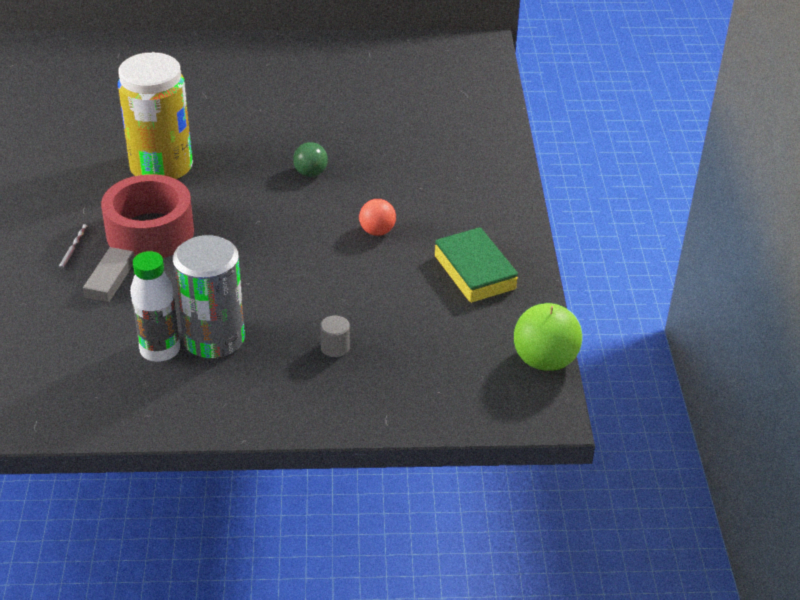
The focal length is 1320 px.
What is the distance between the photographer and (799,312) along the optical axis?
1673 millimetres

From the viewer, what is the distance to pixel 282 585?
1942mm

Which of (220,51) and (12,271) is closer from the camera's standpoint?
(12,271)

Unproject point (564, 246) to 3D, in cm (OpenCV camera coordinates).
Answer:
(31.8, -10.4, 254.6)

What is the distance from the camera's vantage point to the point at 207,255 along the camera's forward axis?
1.340 meters

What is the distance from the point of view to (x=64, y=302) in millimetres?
1464

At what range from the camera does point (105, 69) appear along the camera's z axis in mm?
1826

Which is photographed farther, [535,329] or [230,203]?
[230,203]

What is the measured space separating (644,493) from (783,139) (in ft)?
2.105

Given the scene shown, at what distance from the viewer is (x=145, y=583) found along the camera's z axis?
194.0 cm

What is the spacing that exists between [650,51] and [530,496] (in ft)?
4.615

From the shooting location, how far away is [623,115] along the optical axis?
2890 millimetres

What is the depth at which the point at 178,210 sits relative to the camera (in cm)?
151.5

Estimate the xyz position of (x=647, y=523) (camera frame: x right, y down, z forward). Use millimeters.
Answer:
(384, 347, 2042)

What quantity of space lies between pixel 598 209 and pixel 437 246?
1.177 m

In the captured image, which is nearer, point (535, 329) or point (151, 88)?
point (535, 329)

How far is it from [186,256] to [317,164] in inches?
13.00
